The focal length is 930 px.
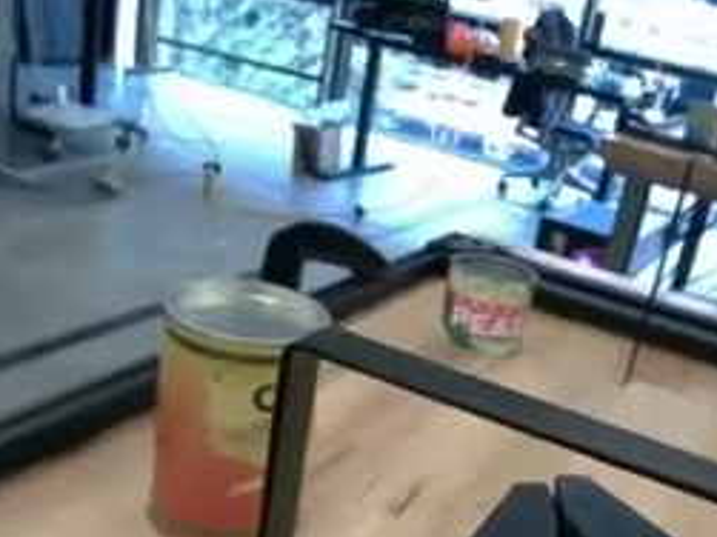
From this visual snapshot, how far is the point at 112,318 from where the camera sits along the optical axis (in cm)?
278.1

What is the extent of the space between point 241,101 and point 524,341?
5.013m

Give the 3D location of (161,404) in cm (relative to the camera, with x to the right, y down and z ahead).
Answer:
(-8.1, 5.7, 39.3)

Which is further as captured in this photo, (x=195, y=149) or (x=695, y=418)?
(x=195, y=149)

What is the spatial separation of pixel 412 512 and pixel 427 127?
15.592 ft

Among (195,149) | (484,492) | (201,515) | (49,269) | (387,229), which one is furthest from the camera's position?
(195,149)

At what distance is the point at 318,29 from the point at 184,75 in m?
0.883

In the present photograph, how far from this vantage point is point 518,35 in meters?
4.486

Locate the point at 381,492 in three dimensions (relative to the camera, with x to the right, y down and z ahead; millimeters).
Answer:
(12, 112, 457)

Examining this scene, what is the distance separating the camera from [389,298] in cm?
74.0

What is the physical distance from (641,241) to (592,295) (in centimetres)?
150.9

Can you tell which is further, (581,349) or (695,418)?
(581,349)

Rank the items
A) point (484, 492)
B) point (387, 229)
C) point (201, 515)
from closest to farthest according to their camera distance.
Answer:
point (201, 515), point (484, 492), point (387, 229)

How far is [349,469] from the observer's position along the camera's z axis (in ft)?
1.554

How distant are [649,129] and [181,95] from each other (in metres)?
3.881

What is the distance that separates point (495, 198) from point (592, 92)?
2.453 feet

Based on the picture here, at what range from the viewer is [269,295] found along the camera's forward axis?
41.9 centimetres

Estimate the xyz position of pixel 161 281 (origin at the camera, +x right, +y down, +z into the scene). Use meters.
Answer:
(-0.632, 0.050, 3.130)

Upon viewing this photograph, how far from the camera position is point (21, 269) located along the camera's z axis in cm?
301.3

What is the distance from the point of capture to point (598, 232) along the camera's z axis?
2.690 metres

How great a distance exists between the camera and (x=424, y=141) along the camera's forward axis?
16.846ft

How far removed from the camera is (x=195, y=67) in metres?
5.561

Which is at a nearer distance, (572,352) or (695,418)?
(695,418)
